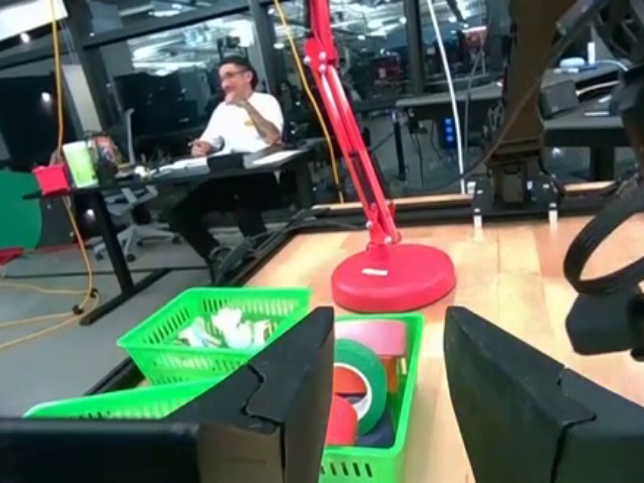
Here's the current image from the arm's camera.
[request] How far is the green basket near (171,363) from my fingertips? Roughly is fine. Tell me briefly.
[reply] 14 inches, roughly.
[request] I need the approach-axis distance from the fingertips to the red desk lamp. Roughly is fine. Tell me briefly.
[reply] Still 16 inches.
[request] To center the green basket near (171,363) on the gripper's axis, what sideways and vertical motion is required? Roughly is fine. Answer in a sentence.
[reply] Move 6 inches left and 7 inches down.
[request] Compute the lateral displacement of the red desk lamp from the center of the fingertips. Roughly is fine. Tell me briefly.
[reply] Roughly 2 inches right.
